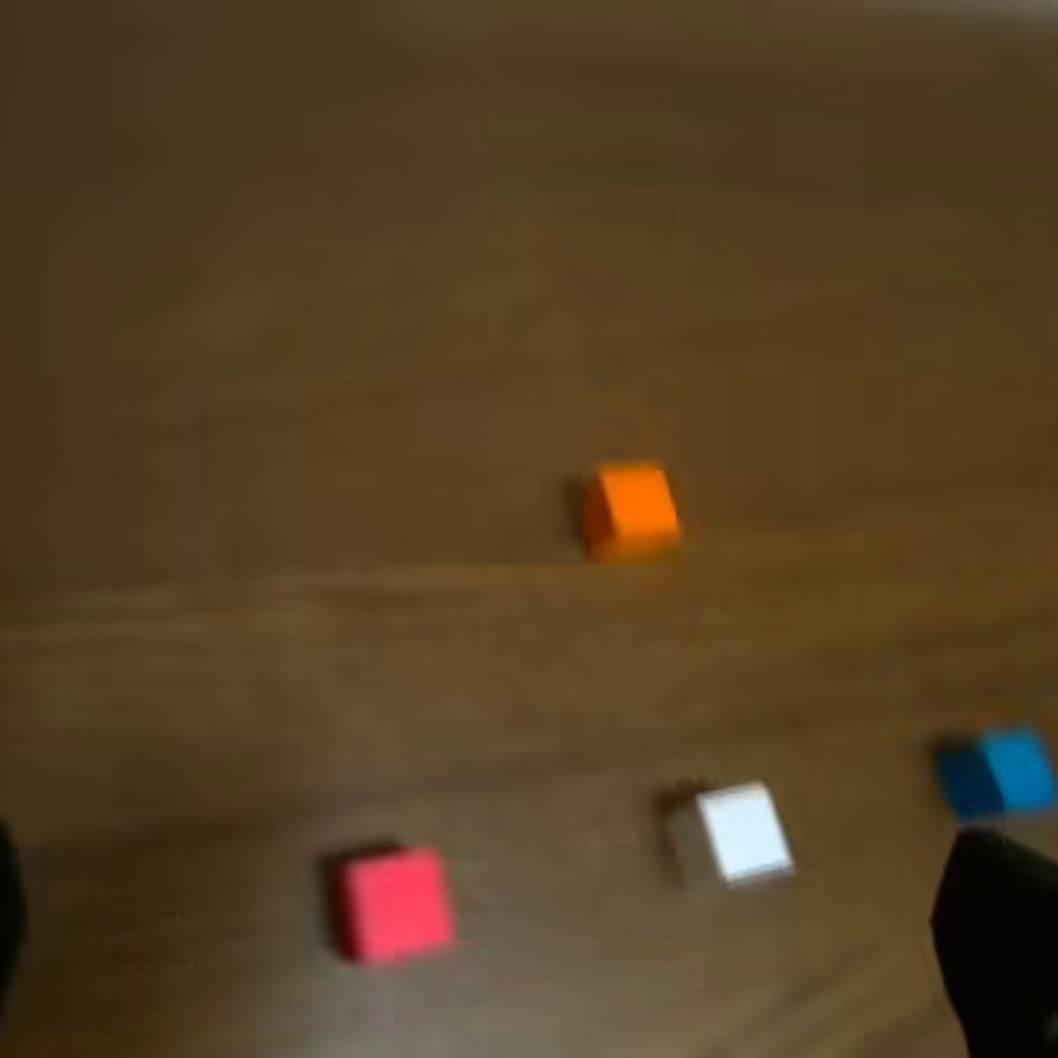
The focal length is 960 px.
Do you know how wide the white cube @ x=727, y=827 is?
(A) 2.6 inches
(B) 1.3 inches
B
teleop here, will the blue cube @ x=994, y=768 fit between the pads at 3 inches open?
(A) Yes
(B) No
A
Looking at the orange cube @ x=627, y=518, how wide is it?
(A) 3.0 inches
(B) 1.4 inches
B
Please work out how wide the red cube @ x=401, y=921 is.
(A) 0.8 inches
(B) 1.2 inches
(C) 2.0 inches
B
In the actual world, the blue cube @ x=994, y=768 is how far from the orange cube @ x=627, y=518?
(A) 3.7 inches
(B) 11.8 inches
(C) 2.0 inches
(D) 6.6 inches
D
how far away is the red cube @ x=401, y=921 from the white cube @ x=727, y=827
(A) 0.6 inches
(B) 2.3 inches
(C) 4.3 inches
(D) 1.2 inches
C
